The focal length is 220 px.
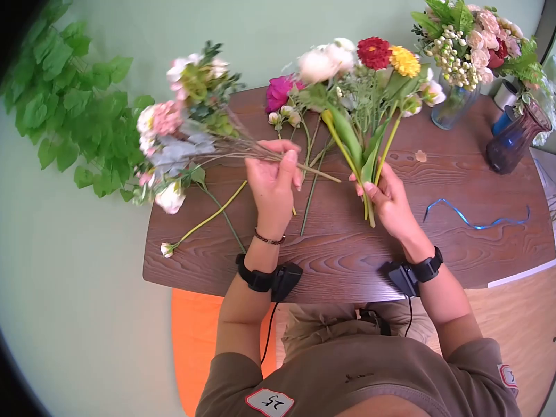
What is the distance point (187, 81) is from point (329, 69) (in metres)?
0.167

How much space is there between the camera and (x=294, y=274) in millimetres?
337

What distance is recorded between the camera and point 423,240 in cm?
26.3

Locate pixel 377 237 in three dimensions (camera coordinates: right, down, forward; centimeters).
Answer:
(18.4, 5.4, 36.5)

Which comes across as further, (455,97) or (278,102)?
(278,102)

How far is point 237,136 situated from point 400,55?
21.3 centimetres

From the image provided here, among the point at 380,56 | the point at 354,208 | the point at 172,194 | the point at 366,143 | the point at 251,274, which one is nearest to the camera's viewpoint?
the point at 380,56

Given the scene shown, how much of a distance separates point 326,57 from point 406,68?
0.303 ft

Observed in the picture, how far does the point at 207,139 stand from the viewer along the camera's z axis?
0.832 ft

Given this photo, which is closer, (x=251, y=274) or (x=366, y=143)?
(x=366, y=143)

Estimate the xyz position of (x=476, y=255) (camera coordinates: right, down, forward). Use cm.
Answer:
(40.6, 10.2, 29.4)

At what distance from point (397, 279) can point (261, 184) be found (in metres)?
0.260

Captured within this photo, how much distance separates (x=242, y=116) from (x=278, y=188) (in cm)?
50.0

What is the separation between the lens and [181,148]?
0.236m

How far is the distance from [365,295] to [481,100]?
0.830 metres

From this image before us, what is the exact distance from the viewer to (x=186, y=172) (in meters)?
0.252

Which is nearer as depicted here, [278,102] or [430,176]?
[430,176]

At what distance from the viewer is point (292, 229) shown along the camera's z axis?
0.416 m

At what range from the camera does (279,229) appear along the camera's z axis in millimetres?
297

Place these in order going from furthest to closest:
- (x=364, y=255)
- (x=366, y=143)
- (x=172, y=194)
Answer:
1. (x=364, y=255)
2. (x=366, y=143)
3. (x=172, y=194)

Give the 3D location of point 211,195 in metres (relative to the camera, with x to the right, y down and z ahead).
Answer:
(-0.162, -0.030, 0.501)

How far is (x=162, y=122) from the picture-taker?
19.9cm

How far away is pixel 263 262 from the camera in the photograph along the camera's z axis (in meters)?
0.308
